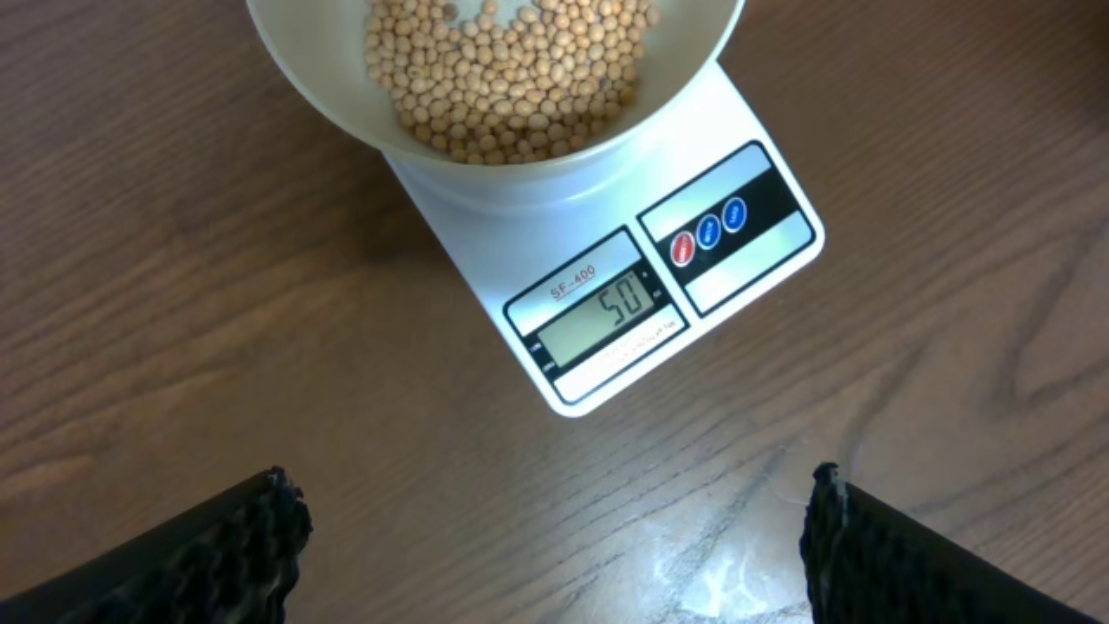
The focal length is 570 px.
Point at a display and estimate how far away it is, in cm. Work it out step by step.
Location: (621, 302)
Edges: (548, 350), (645, 288)
Apparent size = √((645 − 548)² + (350 − 288)²) = 115 px
Actual size ≈ 5.1 cm
Depth = focal length × actual size / apparent size = 570 × 5.1 / 115 = 25.3 cm
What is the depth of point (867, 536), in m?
0.084
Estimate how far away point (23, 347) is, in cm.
26.9
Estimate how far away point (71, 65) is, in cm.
27.9
